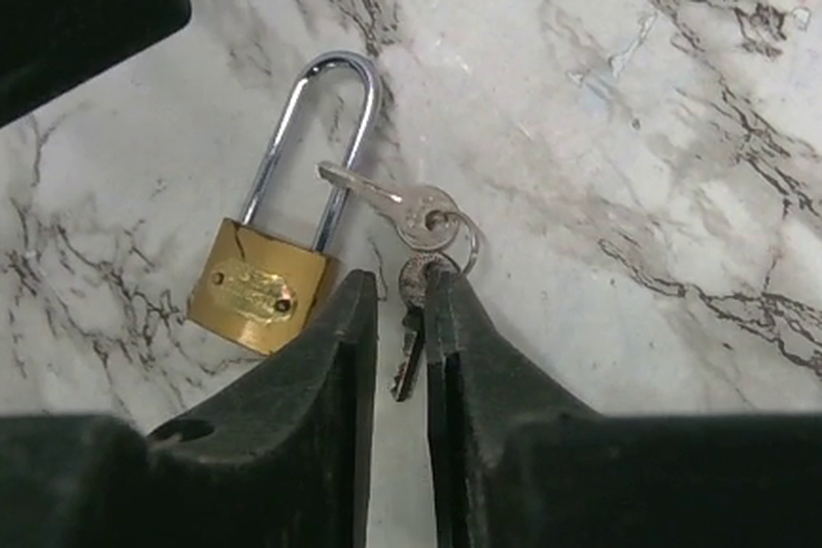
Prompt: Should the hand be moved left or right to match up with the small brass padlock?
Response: It's left for the small brass padlock.

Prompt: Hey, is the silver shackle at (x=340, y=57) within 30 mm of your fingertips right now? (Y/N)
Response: N

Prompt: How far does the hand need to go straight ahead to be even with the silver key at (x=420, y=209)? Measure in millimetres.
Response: Roughly 29 mm ahead of the tips.

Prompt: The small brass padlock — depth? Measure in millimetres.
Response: About 171 mm from the camera.

